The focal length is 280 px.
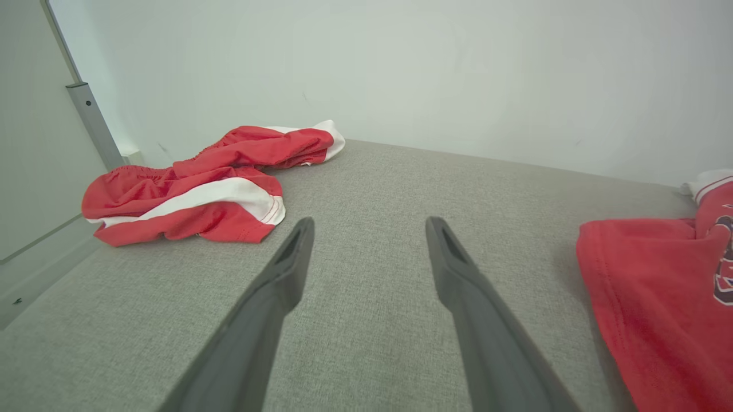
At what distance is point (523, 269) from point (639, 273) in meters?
0.074

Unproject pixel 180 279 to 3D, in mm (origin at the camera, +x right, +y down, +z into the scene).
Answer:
(-154, 50, 225)

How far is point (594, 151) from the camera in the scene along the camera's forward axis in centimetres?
55.1

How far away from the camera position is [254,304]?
0.236ft

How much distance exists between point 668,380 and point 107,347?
35.8 centimetres

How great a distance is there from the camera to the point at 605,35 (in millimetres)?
451

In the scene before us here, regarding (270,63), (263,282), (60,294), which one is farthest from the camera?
(270,63)

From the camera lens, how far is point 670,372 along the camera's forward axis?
15.3cm

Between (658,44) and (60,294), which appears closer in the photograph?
(60,294)

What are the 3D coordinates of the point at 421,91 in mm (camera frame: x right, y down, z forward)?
(114, -265, 569)

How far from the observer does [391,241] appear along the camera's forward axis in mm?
255

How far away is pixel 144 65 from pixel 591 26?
3.223 ft

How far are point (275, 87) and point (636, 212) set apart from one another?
68.4cm

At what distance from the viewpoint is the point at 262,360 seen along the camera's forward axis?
6.8 centimetres

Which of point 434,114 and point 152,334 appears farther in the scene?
point 434,114

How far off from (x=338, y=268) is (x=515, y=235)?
0.560 ft

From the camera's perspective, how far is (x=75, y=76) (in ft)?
1.967

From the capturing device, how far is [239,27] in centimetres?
58.2

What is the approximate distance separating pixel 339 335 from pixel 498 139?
0.553 metres

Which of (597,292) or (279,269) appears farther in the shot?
(597,292)

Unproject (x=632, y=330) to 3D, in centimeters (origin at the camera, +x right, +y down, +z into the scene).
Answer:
(17.4, 7.3, 17.2)

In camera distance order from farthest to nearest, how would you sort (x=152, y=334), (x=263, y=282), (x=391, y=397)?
(x=152, y=334)
(x=391, y=397)
(x=263, y=282)

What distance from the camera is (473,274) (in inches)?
3.12
